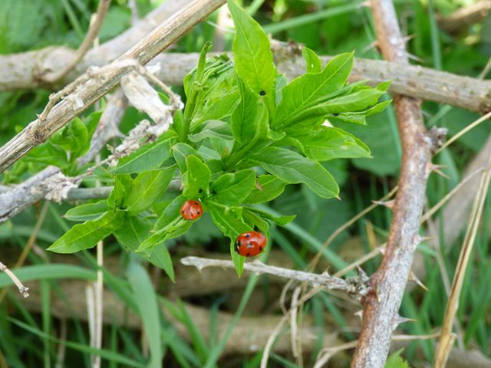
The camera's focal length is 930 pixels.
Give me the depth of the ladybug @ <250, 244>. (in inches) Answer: Close to 8.6 inches.
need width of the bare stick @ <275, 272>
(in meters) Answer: Around 0.002 meters, I'd say.
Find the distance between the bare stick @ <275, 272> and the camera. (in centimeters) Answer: It's roughly 24.3 centimeters from the lens.
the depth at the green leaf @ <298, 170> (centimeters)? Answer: Close to 20.4 centimeters.
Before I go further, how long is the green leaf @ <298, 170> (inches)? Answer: around 0.8 inches
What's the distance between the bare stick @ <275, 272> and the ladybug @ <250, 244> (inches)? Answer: ~1.0 inches
